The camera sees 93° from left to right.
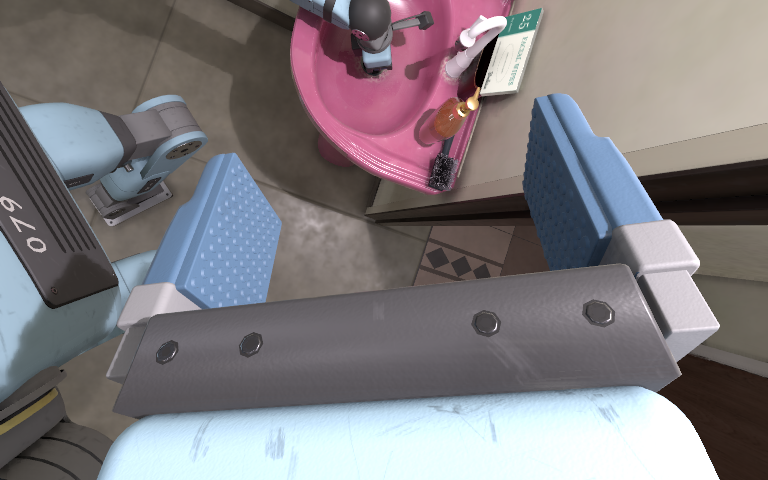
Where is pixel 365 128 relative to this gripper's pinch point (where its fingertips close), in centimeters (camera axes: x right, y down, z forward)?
(-4.2, -22.2, 68.1)

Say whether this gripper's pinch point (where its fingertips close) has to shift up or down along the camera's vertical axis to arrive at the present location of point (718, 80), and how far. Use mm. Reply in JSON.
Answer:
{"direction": "up", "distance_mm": 113}

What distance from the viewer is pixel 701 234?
50.43 inches

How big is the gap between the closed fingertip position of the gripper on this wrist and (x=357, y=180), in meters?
1.400

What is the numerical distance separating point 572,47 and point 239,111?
119.1 centimetres

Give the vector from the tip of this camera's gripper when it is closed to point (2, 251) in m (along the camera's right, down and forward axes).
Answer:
(-0.293, 0.033, 0.151)

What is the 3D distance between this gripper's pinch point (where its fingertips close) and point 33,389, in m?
0.322

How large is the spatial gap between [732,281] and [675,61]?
193.6 centimetres

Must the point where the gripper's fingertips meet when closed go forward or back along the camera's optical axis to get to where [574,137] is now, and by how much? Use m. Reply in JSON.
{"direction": "back", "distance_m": 0.036}

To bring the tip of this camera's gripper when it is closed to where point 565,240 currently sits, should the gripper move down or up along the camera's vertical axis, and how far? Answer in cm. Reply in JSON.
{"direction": "down", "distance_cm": 2.5}

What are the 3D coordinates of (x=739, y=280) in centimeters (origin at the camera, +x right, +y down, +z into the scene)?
(163.9, 18.7, 168.7)

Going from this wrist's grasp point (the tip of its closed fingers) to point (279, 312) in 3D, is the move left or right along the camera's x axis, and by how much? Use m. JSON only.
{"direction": "left", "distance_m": 0.021}

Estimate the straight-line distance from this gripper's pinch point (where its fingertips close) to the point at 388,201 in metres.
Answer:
1.108

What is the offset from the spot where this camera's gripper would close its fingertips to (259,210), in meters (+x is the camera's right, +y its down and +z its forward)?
(-0.046, 0.014, 0.004)

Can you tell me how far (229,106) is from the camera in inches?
53.76

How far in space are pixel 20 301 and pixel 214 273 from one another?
0.935 ft

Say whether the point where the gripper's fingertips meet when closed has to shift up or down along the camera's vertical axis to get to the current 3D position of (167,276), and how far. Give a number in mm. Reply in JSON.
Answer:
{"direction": "down", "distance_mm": 34}

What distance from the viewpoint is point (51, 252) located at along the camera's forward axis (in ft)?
1.087

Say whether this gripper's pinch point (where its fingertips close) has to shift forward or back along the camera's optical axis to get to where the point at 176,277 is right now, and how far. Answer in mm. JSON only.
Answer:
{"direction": "back", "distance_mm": 36}

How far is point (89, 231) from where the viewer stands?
0.419 m
